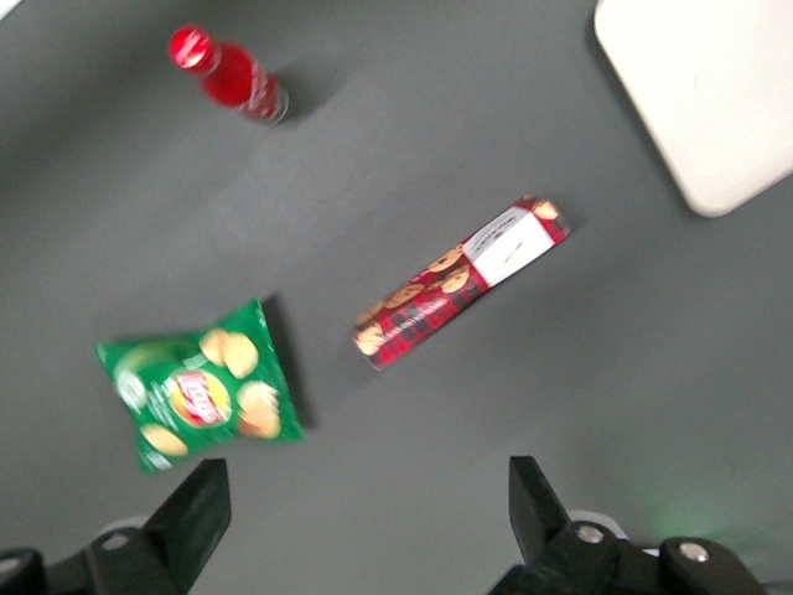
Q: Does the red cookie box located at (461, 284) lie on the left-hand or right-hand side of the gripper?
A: Right!
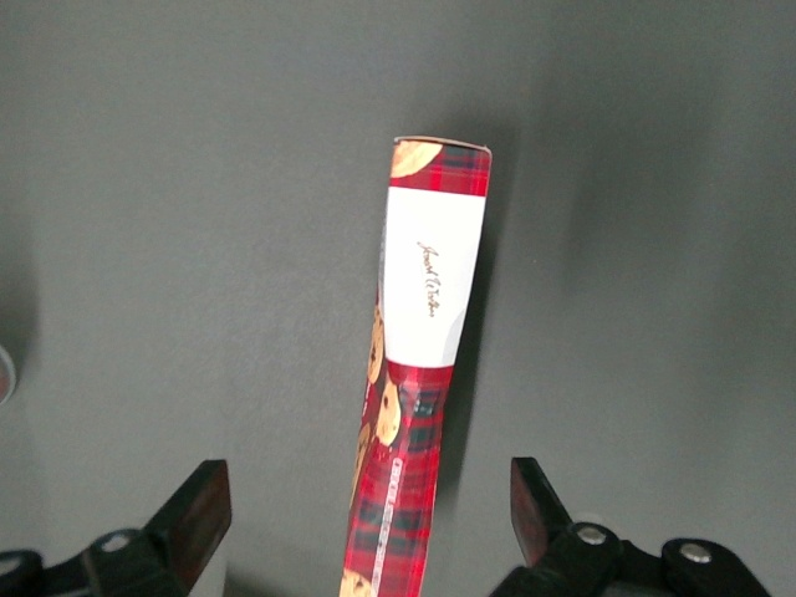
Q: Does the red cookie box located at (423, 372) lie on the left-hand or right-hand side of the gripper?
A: Right!
